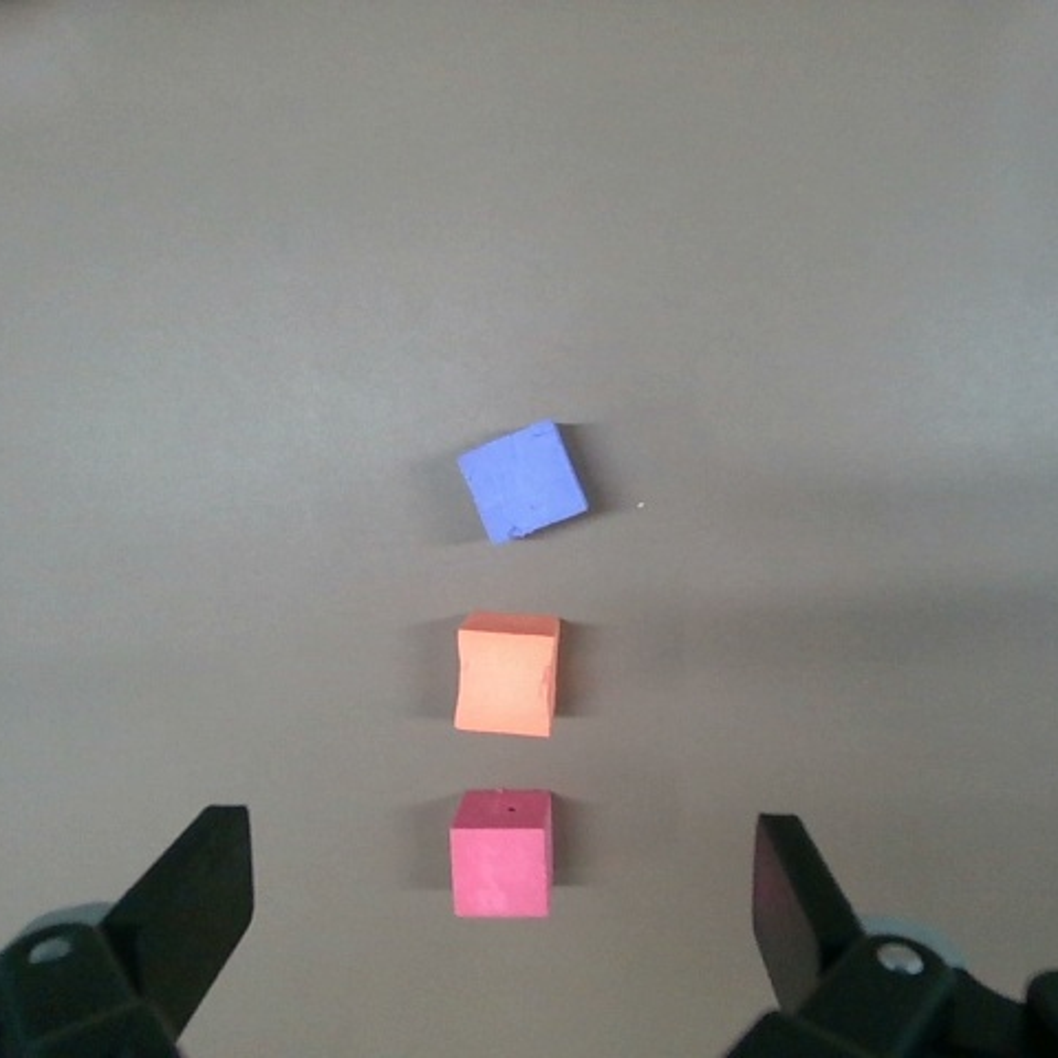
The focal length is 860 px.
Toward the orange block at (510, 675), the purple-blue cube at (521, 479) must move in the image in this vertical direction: down.
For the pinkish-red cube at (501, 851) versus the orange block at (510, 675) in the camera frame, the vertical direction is down.
